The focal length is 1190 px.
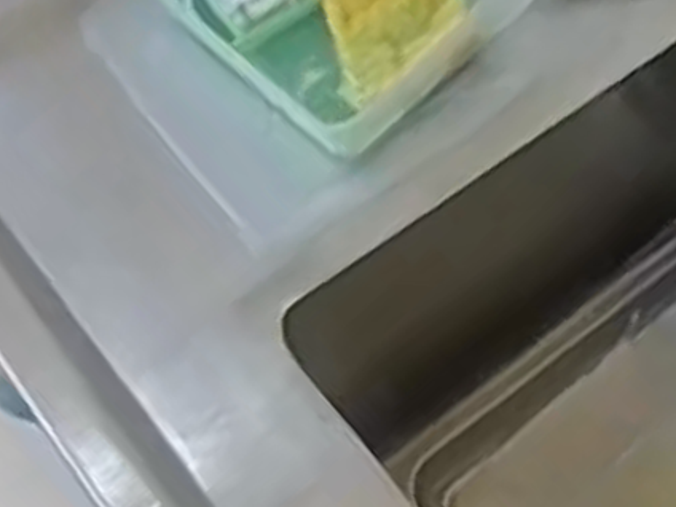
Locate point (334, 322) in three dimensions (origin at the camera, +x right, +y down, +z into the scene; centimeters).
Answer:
(-0.2, 4.0, 69.2)

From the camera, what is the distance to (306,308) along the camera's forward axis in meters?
0.64

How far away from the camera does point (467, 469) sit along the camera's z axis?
2.836 feet

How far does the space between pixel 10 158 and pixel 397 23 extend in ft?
0.82

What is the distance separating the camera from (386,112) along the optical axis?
0.66m

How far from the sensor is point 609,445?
2.787ft

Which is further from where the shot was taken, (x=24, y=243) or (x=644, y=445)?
(x=644, y=445)

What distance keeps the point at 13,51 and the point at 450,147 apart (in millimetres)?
260

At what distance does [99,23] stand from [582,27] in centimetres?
28.4

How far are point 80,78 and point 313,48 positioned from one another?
14.2cm

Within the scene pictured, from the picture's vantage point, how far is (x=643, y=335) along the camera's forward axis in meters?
0.90

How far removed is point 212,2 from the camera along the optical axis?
2.294 ft

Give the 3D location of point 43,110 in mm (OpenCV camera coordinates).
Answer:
(-174, -85, 734)

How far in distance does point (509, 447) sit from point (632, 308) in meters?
0.15

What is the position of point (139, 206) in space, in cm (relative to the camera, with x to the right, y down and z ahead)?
(-12.4, -3.0, 76.9)

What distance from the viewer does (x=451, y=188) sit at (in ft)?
2.16

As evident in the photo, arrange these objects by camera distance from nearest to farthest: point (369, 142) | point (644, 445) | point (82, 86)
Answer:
point (369, 142)
point (82, 86)
point (644, 445)

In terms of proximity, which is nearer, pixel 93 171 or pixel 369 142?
pixel 369 142

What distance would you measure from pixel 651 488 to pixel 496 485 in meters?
0.11

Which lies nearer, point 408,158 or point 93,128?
point 408,158

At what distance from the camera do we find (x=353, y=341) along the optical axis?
2.460 feet

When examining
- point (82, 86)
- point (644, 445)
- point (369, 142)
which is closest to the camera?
point (369, 142)

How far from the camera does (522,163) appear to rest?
678 millimetres
